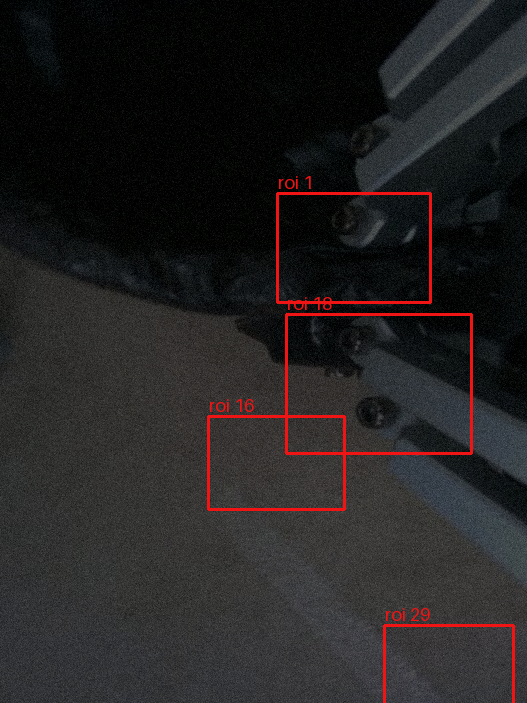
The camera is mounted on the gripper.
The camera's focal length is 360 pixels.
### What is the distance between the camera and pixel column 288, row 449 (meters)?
Approximately 0.382 m

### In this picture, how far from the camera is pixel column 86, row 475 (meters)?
Approximately 0.497 m

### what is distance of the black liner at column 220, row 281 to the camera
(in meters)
Approximately 0.111 m

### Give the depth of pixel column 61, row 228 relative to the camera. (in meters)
Approximately 0.119 m

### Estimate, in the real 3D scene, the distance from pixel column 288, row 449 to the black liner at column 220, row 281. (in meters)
Approximately 0.300 m

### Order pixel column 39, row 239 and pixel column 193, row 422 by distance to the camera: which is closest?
Pixel column 39, row 239

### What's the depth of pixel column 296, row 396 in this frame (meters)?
Approximately 0.381 m

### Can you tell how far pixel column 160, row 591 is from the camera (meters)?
Approximately 0.440 m

